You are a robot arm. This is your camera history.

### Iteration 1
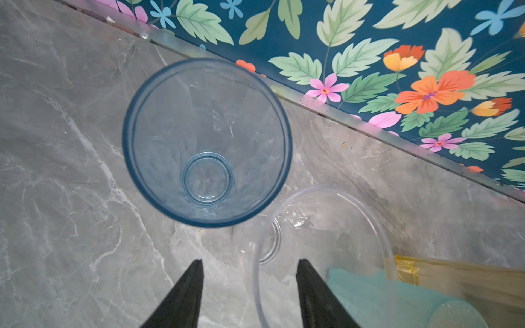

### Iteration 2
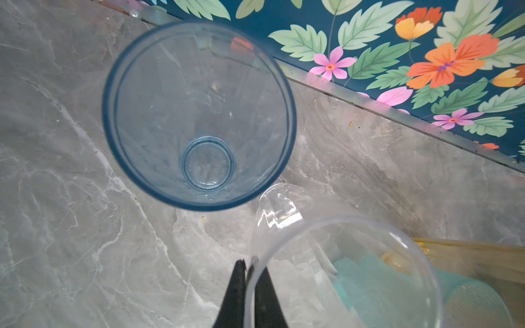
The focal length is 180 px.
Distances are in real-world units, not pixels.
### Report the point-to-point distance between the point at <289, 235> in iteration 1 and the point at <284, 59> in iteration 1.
226 mm

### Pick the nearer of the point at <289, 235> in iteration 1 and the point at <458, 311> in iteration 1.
The point at <458, 311> in iteration 1


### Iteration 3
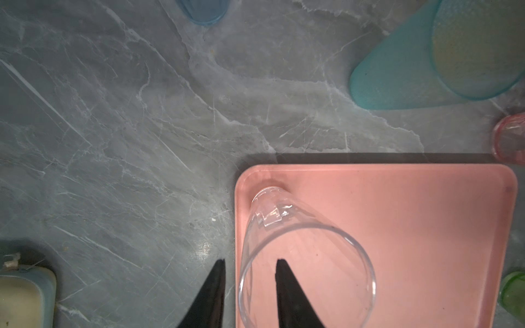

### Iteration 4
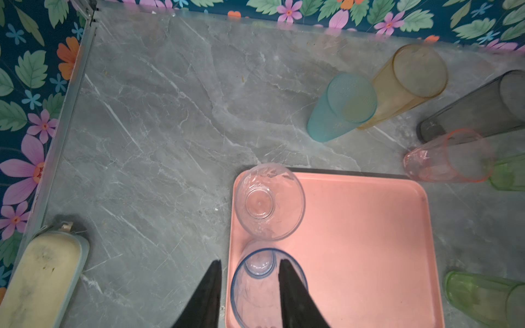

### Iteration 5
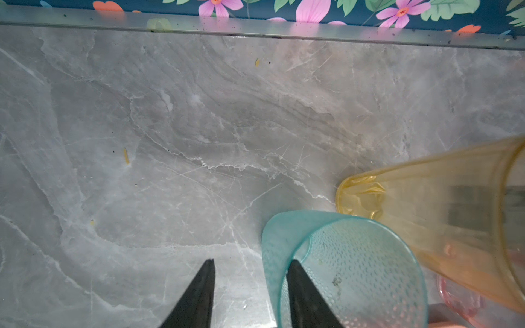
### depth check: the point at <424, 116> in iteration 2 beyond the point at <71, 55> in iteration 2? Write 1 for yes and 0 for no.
1

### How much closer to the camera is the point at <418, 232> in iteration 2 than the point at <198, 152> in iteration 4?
92 mm


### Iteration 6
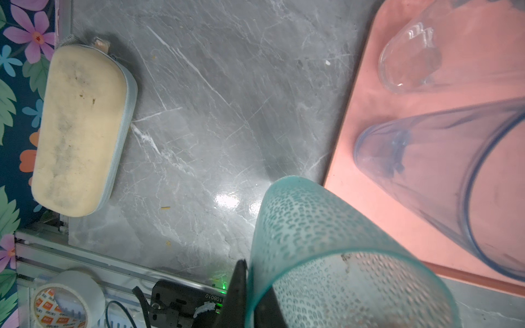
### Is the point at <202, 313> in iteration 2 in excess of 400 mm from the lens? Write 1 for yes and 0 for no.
0

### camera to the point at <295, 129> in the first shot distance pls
272 mm

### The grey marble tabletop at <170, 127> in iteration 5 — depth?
202 mm

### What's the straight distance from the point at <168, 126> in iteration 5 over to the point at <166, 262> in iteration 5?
133 mm

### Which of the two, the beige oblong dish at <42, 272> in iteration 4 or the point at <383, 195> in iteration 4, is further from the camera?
The point at <383, 195> in iteration 4

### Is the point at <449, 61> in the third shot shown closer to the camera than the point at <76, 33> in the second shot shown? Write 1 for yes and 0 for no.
1

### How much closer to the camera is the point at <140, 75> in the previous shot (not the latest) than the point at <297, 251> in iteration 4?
130 mm

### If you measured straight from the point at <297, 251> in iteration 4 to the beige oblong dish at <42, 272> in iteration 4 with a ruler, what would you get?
391 mm

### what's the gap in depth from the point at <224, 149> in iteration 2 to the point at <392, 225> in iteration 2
46 mm

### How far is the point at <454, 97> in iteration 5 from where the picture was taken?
247 mm

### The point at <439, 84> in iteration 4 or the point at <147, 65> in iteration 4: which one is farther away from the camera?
The point at <147, 65> in iteration 4

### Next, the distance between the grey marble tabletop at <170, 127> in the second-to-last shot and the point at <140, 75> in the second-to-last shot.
65 mm

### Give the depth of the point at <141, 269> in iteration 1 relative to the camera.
188 mm

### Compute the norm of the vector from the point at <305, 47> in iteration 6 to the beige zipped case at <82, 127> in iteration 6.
248 mm

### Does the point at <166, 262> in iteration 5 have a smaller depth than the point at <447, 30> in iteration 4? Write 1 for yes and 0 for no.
1

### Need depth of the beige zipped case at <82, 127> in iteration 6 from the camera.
189 mm

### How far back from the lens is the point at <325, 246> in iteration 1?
246 mm

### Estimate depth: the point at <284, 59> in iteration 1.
260 mm

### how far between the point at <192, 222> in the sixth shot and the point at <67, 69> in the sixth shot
199 mm

